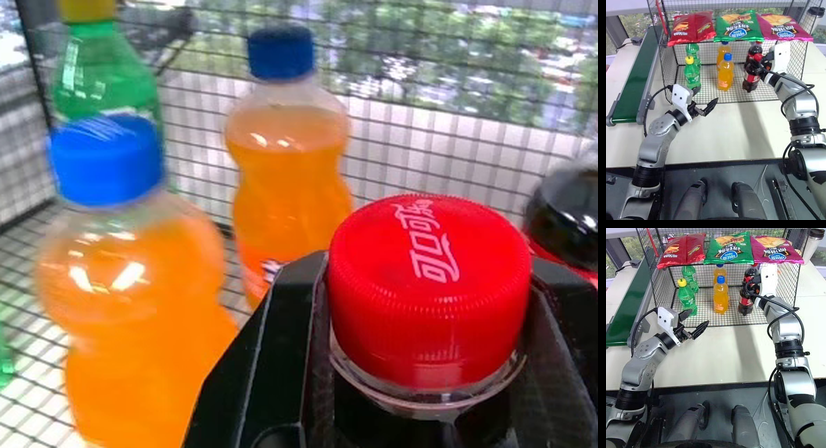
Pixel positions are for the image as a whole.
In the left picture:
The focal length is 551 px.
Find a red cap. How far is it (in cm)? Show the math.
Location: (432, 289)
Endpoints: (329, 294), (527, 294)
Size in pixels = 527 - 329 = 198 px
True size ≈ 2.7 cm
Distance from the camera = focal length · true size / size in pixels = 551 · 2.7 / 198 = 7.5 cm
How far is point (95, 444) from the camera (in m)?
0.182
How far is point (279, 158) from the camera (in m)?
0.243
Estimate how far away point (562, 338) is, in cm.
6.9
